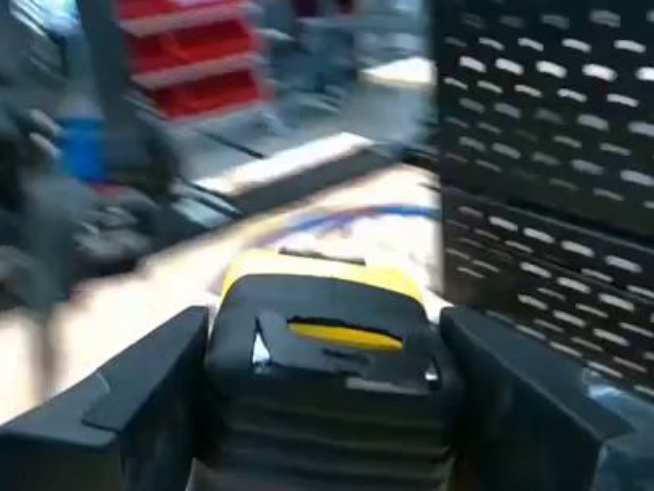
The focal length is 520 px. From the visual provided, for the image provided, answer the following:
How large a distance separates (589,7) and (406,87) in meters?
1.24

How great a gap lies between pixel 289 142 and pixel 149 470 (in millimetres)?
3542

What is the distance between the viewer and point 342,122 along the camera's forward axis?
12.158ft

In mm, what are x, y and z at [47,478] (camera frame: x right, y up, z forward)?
(-23, -19, 41)

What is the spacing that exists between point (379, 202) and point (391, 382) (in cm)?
61.1

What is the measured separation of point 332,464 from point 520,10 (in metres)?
0.29

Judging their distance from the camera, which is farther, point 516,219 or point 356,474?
point 516,219

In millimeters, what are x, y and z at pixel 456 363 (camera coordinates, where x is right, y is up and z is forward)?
(22, -21, 94)

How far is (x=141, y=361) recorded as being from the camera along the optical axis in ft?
0.24

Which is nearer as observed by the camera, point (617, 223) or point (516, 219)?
point (617, 223)

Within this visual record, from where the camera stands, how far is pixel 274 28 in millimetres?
3651

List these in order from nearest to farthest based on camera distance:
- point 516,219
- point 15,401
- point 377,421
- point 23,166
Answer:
point 377,421 < point 23,166 < point 516,219 < point 15,401

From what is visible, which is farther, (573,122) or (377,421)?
(573,122)

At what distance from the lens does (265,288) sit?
0.10 meters

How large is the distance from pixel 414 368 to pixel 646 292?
0.27 m

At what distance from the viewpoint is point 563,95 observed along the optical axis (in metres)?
0.30

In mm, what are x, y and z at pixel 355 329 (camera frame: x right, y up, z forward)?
(5, -16, 97)

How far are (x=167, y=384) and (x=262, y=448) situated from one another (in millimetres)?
24

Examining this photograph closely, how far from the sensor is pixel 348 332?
9.6 cm

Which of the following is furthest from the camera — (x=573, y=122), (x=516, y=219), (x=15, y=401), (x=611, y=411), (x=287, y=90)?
(x=287, y=90)

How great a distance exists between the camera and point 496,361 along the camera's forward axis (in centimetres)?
8.5

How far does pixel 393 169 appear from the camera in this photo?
78.0 centimetres

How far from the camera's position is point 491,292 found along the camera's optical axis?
1.313 feet
